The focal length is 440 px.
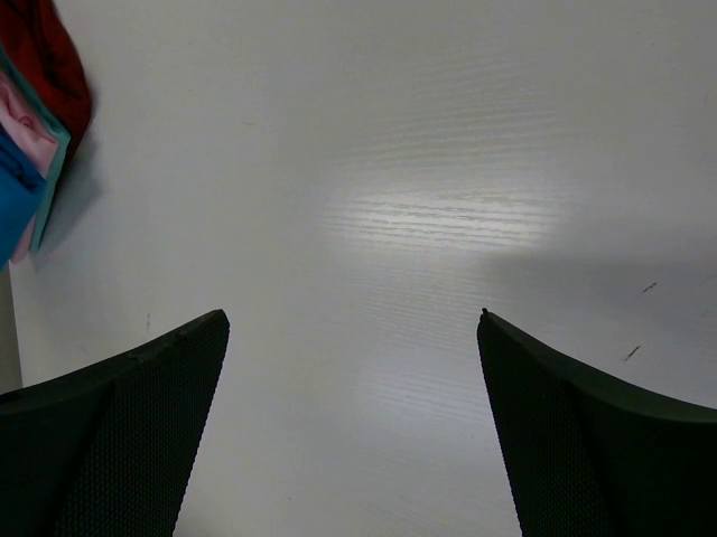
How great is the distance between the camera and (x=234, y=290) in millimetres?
380

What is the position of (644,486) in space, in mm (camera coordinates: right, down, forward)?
(38, 31, 60)

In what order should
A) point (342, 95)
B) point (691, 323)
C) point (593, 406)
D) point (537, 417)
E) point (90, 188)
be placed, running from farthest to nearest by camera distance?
1. point (90, 188)
2. point (342, 95)
3. point (691, 323)
4. point (537, 417)
5. point (593, 406)

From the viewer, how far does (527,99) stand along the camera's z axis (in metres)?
0.24

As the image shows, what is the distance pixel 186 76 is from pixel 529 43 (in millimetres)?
288

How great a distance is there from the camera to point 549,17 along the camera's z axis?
0.23 m

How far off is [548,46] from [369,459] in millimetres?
296

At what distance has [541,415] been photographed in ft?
0.31

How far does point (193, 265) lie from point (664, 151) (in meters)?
0.37

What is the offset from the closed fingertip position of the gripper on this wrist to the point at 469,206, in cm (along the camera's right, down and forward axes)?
(6.7, -5.5, 11.8)

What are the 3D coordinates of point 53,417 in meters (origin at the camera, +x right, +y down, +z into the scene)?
(-0.050, 0.024, 0.068)

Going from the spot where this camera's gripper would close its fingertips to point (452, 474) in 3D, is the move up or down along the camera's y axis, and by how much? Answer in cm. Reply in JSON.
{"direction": "down", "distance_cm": 12.2}

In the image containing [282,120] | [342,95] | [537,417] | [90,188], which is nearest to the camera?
[537,417]

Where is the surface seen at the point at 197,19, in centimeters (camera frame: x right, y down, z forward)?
(-14.4, -20.7, 36.6)

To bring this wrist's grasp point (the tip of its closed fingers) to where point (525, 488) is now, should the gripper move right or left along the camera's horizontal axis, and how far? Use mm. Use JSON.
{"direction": "right", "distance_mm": 44}

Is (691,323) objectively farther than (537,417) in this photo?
Yes

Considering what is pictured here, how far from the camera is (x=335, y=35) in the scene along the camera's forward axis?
30.0cm

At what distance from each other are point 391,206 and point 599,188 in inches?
4.89

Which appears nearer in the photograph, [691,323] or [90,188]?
[691,323]

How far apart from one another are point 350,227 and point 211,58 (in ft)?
0.64

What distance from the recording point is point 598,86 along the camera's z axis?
225mm

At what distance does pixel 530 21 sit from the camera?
0.24 m

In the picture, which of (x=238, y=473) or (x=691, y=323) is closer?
(x=691, y=323)

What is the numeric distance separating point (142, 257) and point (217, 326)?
13.87 inches

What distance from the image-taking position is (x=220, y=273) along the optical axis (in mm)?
387

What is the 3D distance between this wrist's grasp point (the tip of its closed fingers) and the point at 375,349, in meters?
0.17

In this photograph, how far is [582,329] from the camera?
243 millimetres
